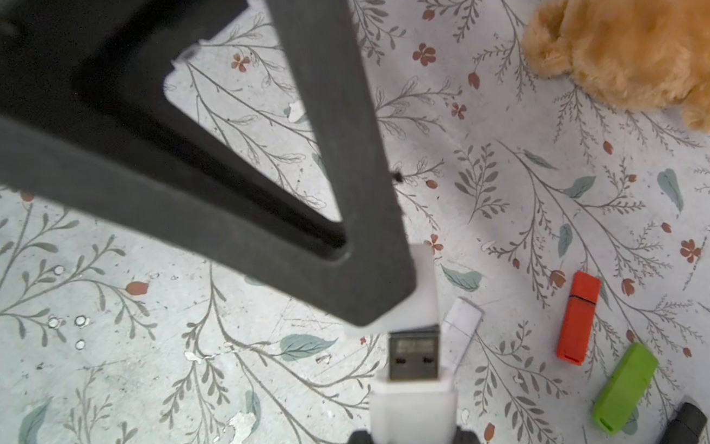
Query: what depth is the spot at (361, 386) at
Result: I'd say 212 millimetres.
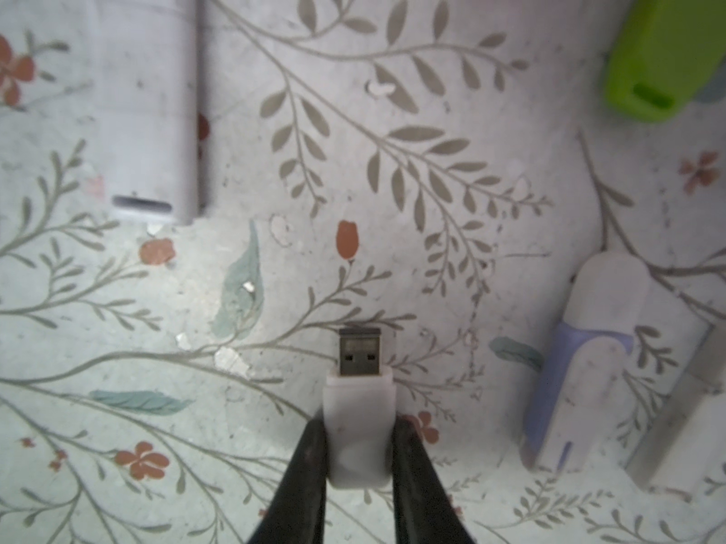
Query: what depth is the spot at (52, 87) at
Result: I'd say 68 millimetres.
